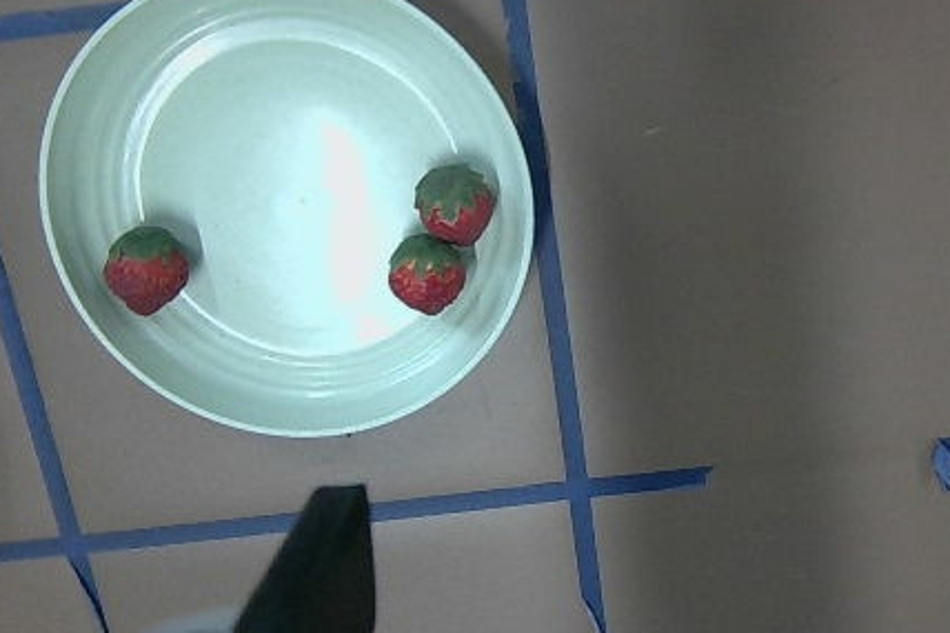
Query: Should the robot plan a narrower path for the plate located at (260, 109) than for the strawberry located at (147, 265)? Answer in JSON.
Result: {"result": "no"}
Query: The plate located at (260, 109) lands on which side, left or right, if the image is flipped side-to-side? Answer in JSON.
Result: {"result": "right"}
